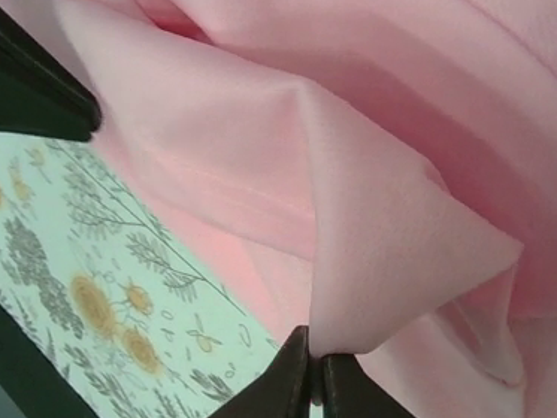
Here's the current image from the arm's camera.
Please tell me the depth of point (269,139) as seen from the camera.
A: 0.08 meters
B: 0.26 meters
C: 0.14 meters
C: 0.14 meters
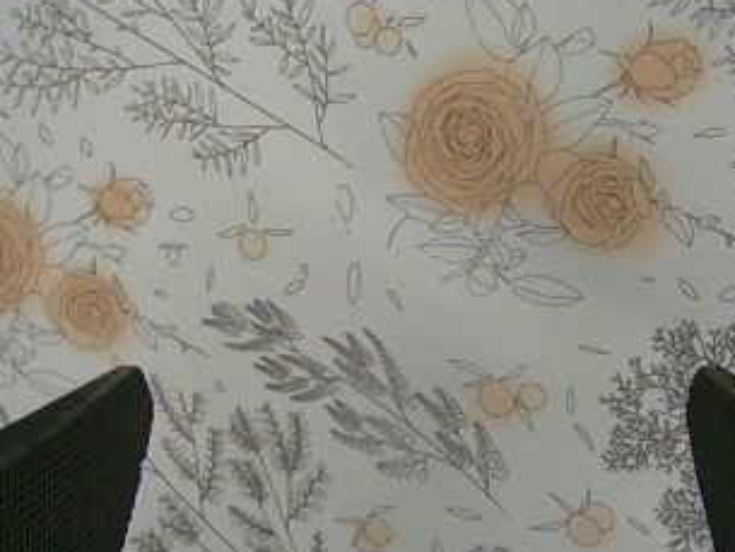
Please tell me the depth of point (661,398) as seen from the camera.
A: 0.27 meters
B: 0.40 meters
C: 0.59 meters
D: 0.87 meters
A: 0.27 meters
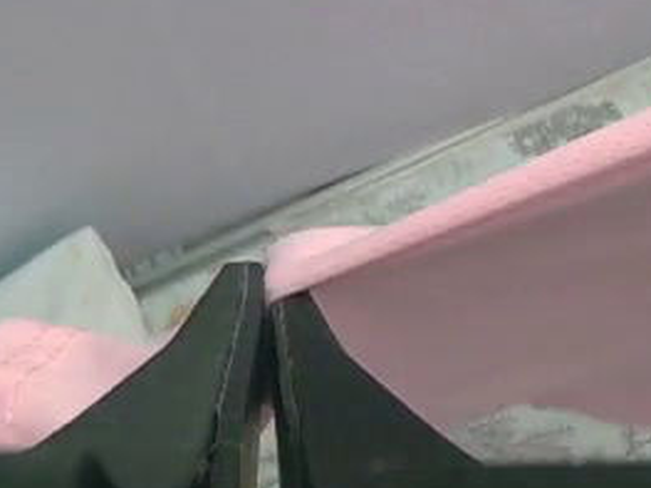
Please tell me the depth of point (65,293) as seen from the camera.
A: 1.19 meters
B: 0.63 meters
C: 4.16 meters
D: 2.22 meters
B: 0.63 meters
